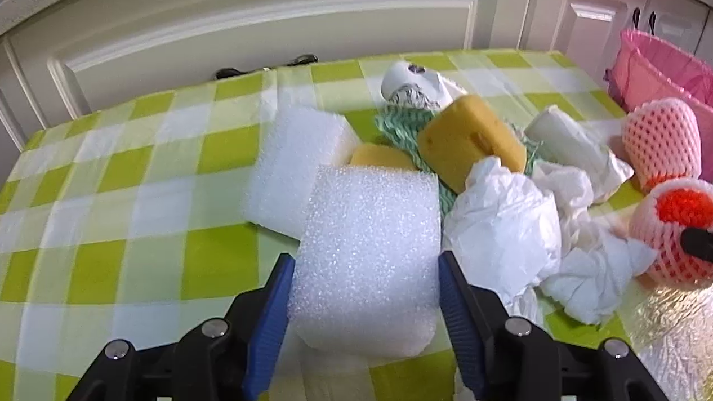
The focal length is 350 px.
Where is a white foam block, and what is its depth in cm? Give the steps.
Location: (304, 139)
Edge pixels: (261, 225), (328, 112)
Size in the image = sqrt((328 - 261)^2 + (225 - 112)^2) = 131 px
True size: about 8.5 cm
Distance = focal length * true size / size in the image = 350 * 8.5 / 131 = 22.7 cm
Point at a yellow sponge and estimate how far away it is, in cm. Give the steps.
Location: (369, 155)
Edge pixels: (353, 153), (410, 158)
Size in the image = sqrt((410 - 353)^2 + (158 - 153)^2) = 57 px
True size: about 4.0 cm
Distance = focal length * true size / size in the image = 350 * 4.0 / 57 = 24.6 cm
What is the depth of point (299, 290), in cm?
11.1
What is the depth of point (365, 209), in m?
0.134
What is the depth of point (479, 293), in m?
0.092
